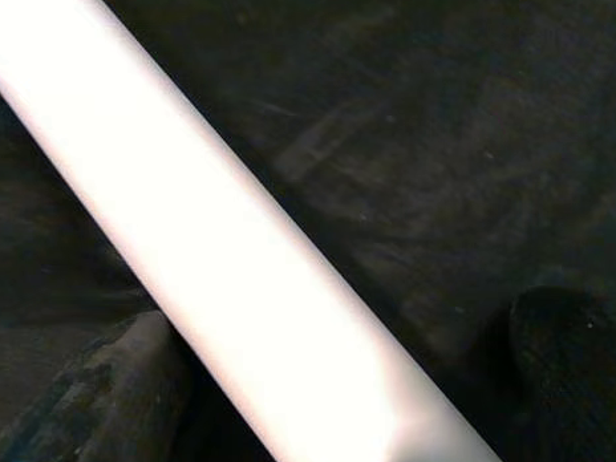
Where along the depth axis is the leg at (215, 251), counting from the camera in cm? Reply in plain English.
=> Roughly 9.0 cm.
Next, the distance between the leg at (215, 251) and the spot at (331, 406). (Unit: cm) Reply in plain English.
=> I get 3.2 cm.
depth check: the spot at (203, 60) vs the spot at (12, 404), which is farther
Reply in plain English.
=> I think the spot at (203, 60).
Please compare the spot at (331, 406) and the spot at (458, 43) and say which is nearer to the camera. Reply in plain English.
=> The spot at (331, 406) sits closer.
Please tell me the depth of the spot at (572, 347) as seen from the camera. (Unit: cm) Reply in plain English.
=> The camera is 7.8 cm from the spot at (572, 347).
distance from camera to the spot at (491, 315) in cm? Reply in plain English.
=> It's 10.6 cm away.
